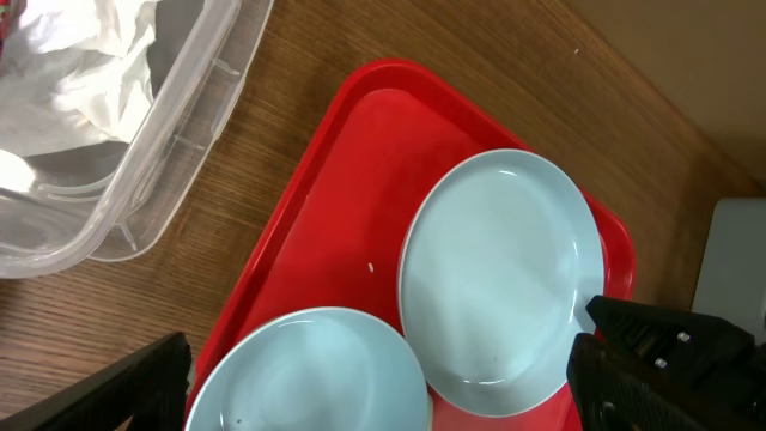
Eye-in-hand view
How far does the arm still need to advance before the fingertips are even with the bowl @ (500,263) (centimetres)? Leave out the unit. 17.8
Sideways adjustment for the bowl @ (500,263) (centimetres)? right 8.9
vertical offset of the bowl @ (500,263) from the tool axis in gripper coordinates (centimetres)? down 8.9
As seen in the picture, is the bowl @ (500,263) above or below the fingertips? above
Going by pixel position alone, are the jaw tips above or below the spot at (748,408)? above
